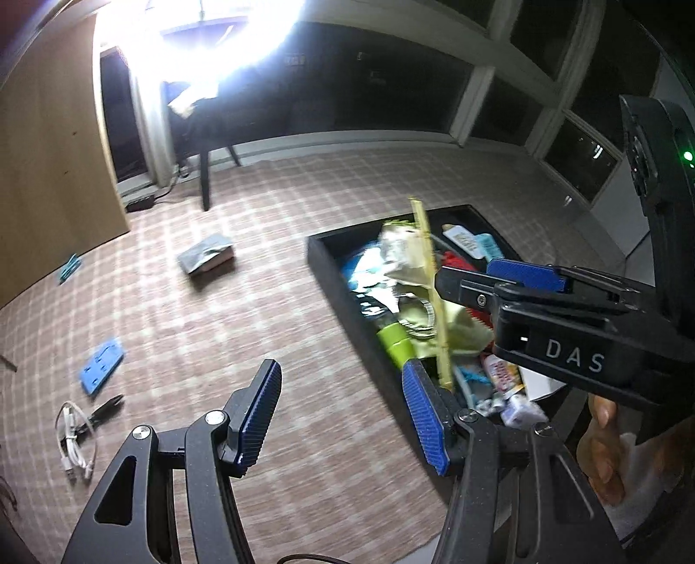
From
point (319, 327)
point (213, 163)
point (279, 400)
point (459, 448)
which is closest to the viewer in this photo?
point (459, 448)

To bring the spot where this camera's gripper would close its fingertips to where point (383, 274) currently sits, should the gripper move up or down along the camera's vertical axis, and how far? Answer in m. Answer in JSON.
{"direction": "up", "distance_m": 0.052}

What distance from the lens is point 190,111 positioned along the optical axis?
30.7cm

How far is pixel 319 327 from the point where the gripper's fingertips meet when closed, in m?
0.180

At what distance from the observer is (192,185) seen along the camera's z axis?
415 millimetres

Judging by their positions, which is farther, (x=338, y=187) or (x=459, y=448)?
(x=338, y=187)

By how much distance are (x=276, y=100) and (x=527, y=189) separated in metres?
0.781

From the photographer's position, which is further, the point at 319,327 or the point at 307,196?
the point at 307,196

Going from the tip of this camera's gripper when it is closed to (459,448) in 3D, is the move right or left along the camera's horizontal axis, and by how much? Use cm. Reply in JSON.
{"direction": "right", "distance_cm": 3.4}

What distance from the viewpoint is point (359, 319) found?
0.890ft

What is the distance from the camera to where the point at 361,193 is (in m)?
0.467

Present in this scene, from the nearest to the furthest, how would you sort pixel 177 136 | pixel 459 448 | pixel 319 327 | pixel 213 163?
pixel 459 448
pixel 319 327
pixel 177 136
pixel 213 163

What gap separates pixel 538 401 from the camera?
23.3cm

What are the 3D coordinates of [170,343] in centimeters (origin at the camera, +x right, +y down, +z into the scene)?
(-20.4, 6.2, 26.1)

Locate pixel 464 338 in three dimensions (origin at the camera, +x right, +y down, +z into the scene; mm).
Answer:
(123, 48, 252)

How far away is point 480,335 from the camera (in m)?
0.254

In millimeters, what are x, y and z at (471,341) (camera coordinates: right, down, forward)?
(133, 53, 253)

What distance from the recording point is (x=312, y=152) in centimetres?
52.4

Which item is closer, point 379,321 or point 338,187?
point 379,321

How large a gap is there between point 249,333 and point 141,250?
23.2 cm

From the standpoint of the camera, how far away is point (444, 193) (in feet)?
1.725

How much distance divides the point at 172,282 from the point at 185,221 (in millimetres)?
120

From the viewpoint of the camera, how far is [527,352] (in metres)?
0.090

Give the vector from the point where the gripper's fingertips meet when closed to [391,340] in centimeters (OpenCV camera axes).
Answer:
(4.7, 1.4, 12.7)

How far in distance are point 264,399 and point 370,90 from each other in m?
0.658

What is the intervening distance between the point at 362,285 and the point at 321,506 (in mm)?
253

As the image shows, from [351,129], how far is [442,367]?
1.923 feet
